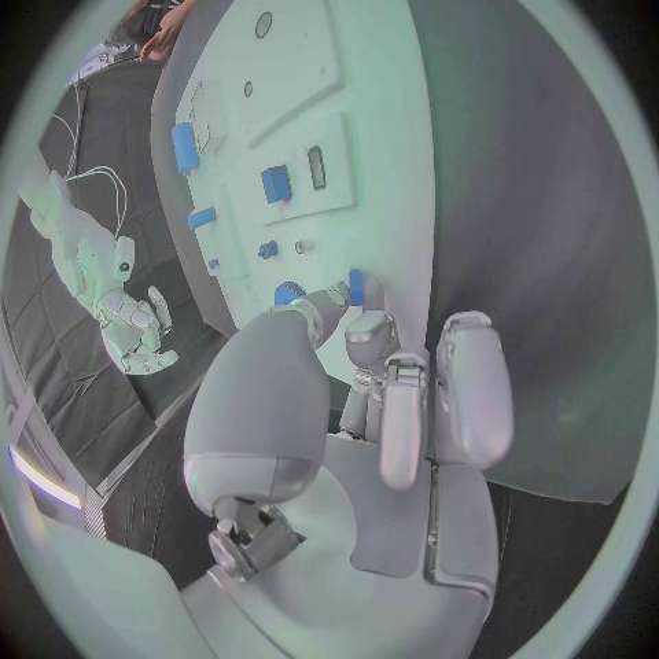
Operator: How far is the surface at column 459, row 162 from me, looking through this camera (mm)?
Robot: 76 mm
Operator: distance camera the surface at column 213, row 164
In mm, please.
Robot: 180 mm
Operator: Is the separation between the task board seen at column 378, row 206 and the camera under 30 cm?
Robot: yep
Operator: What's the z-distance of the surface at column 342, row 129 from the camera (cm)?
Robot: 9.1 cm
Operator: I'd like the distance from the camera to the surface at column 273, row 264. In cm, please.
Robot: 20.4 cm
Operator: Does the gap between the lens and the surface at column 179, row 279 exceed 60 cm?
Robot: yep
